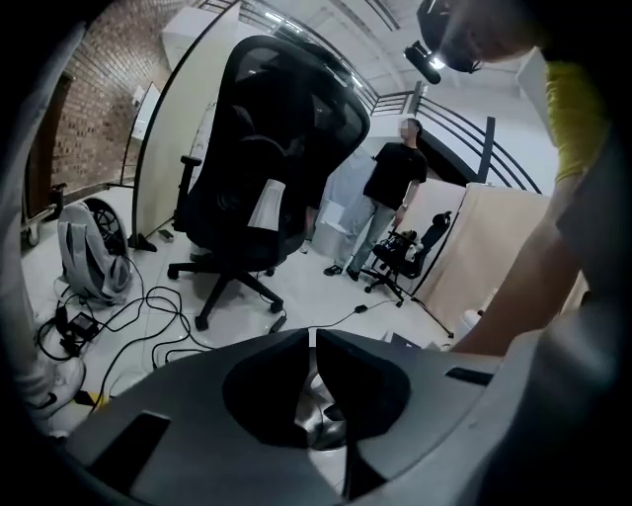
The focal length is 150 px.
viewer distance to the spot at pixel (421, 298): 1.67 m
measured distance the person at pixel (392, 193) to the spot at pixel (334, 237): 0.88 m
